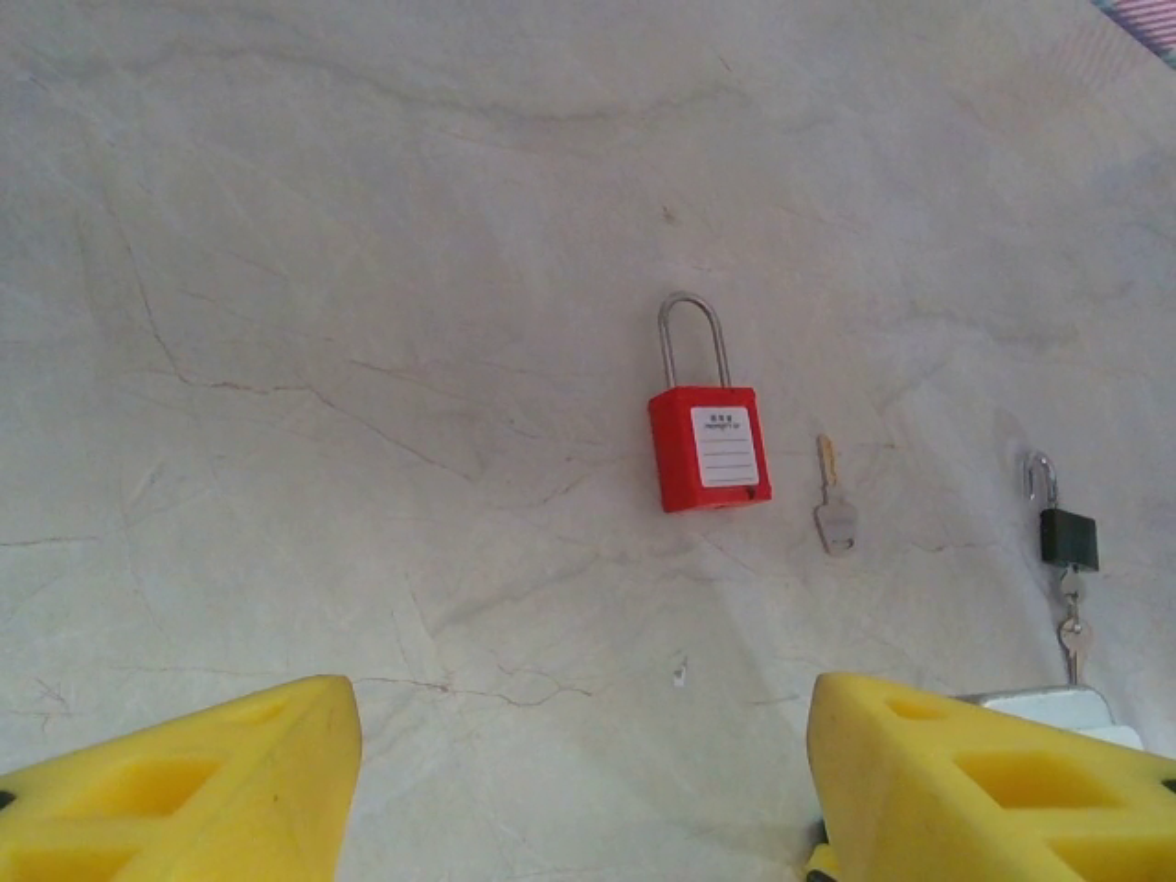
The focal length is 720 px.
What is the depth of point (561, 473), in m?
0.260
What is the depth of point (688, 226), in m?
0.313
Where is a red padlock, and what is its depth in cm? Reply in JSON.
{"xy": [708, 440], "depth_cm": 26.7}
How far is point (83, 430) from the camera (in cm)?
19.6
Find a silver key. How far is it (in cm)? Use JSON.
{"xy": [1075, 634], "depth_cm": 37.3}
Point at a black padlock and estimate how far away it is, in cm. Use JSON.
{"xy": [1068, 533], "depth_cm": 37.6}
